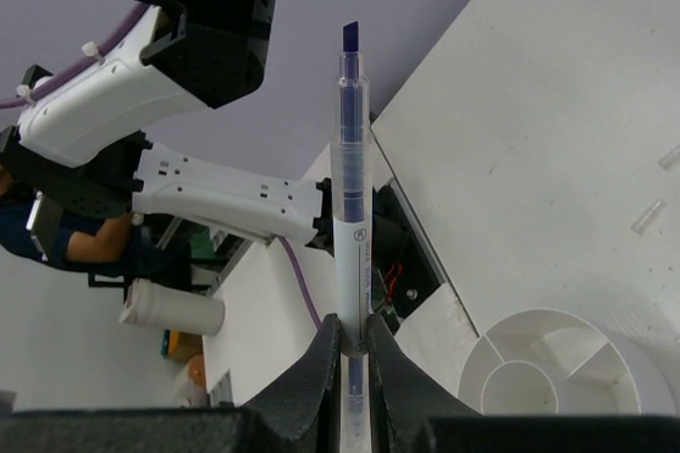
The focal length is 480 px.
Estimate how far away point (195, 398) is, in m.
2.385
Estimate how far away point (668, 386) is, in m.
0.376
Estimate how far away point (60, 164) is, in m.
0.406
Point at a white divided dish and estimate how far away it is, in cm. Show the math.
Pixel: (508, 369)
Endpoints: (466, 362), (651, 362)
Span in pixels = 651 - 466 = 185 px
True span: about 13.9 cm
Distance = focal length * true span / span in pixels = 480 * 13.9 / 185 = 36.1 cm
